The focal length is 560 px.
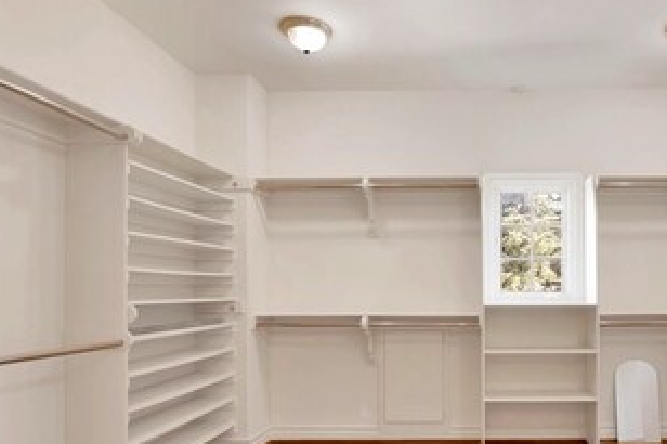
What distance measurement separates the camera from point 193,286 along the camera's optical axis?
4093 mm

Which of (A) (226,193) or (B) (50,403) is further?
(A) (226,193)

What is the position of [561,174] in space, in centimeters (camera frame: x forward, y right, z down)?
(381, 164, -35)

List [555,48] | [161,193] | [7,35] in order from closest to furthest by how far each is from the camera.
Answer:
[7,35], [555,48], [161,193]

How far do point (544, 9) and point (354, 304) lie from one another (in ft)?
7.77

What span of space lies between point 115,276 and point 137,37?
152cm

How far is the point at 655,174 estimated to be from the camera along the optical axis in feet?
11.7

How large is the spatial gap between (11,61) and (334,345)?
96.5 inches

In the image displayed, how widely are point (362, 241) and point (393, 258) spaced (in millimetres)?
262

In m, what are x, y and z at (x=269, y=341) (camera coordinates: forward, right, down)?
(4.34, -0.44, 0.91)

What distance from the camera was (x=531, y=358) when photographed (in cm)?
381

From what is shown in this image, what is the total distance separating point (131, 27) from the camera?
3.69 meters

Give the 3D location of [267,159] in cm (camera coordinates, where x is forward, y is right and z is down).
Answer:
(449, -43, -44)

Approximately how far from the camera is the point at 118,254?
2.94 meters

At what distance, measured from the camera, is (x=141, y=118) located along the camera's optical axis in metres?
3.72

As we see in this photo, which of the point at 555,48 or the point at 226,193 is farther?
the point at 226,193

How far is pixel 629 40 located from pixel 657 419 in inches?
101

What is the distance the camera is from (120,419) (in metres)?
2.87

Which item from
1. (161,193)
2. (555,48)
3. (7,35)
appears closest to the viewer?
(7,35)

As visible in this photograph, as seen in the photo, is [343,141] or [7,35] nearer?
[7,35]

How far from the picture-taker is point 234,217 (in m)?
4.21

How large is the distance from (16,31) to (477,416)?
332 centimetres

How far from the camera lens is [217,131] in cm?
432
